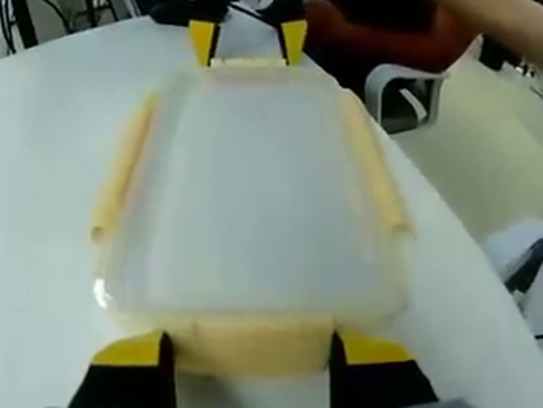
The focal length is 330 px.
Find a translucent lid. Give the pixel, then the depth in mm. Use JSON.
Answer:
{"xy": [245, 200], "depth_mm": 166}

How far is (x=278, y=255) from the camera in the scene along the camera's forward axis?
14.7 cm

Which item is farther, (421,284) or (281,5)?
(281,5)

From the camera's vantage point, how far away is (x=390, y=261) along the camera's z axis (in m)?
0.148

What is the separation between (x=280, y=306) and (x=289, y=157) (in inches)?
3.53

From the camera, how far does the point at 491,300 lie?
0.448ft

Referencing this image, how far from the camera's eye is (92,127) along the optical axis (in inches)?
8.18

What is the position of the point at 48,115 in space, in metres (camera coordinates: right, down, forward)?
(-0.184, -0.072, 0.219)

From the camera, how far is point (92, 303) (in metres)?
0.129

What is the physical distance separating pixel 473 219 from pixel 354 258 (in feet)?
3.996

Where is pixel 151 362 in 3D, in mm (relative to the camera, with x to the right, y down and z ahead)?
(-36, 49, 87)

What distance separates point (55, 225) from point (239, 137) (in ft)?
0.402

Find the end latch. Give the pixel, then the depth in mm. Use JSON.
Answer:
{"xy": [207, 359], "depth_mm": 114}

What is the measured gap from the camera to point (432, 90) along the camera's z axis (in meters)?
0.789

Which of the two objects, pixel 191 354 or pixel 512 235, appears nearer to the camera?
pixel 191 354

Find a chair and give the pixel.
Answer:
(408,92)

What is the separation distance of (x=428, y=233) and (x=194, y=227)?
0.403 ft

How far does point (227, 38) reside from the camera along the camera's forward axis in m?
0.313

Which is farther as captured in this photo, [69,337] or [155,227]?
[155,227]

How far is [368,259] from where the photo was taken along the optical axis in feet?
0.482
